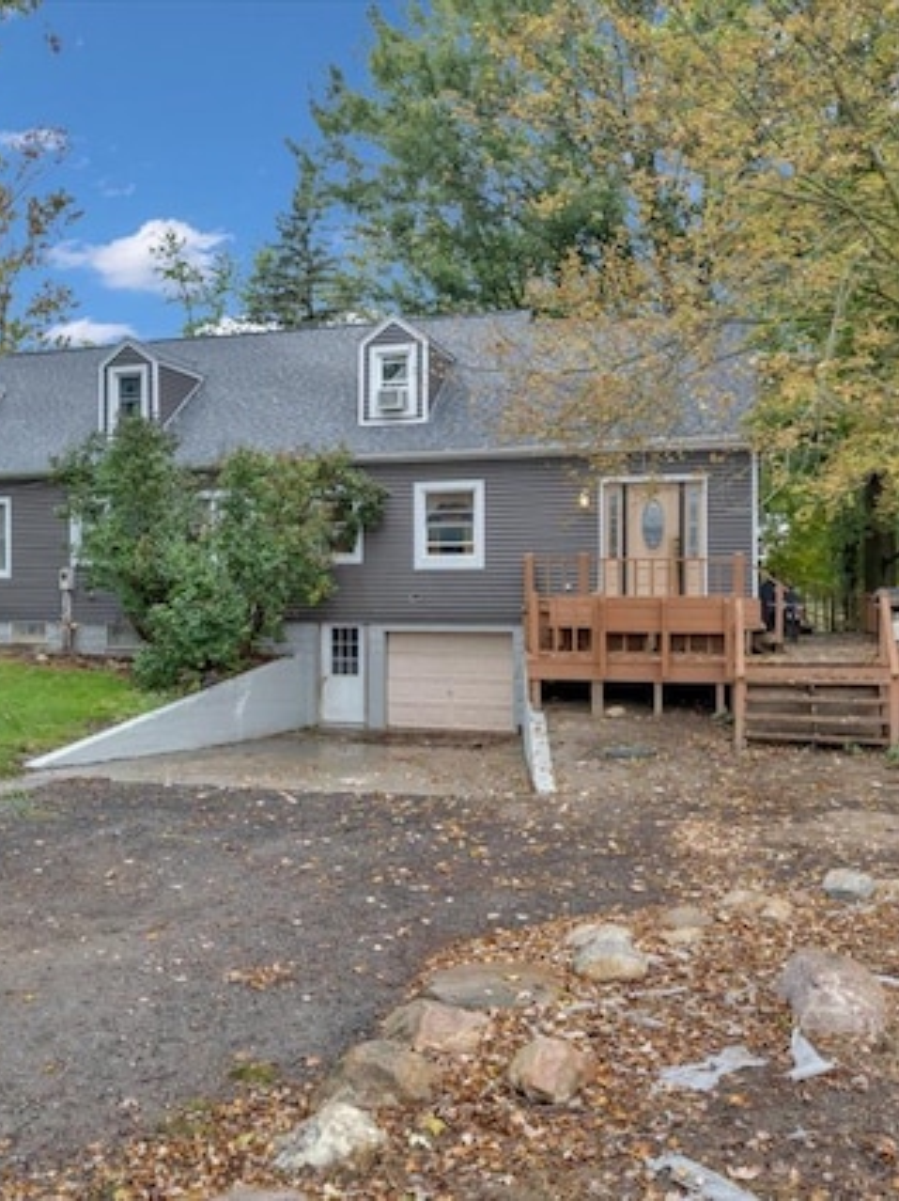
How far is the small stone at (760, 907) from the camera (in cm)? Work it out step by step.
Endpoints: (717, 903), (794, 910)
Real size ~ 40.0 cm
Apparent size = sqrt((794 - 717)**2 + (910 - 903)**2) = 77 px
Focal length ~ 1050 px
Distance from the camera = focal length * real size / apparent size = 1050 * 40.0 / 77 = 545.5 cm
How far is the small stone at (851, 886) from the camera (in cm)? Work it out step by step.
Endpoints: (821, 882), (876, 887)
Real size ~ 30.7 cm
Apparent size = sqrt((876 - 821)**2 + (887 - 882)**2) = 55 px
Distance from the camera = focal length * real size / apparent size = 1050 * 30.7 / 55 = 586.1 cm
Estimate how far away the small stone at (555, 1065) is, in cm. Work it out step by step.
Endpoints: (506, 1069), (594, 1069)
Real size ~ 29.2 cm
Apparent size = 594 - 506 = 88 px
Distance from the camera = focal length * real size / apparent size = 1050 * 29.2 / 88 = 348.4 cm
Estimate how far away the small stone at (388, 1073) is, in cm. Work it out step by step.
Endpoints: (337, 1066), (437, 1083)
Real size ~ 34.9 cm
Apparent size = sqrt((437 - 337)**2 + (1083 - 1066)**2) = 101 px
Distance from the camera = focal length * real size / apparent size = 1050 * 34.9 / 101 = 362.8 cm
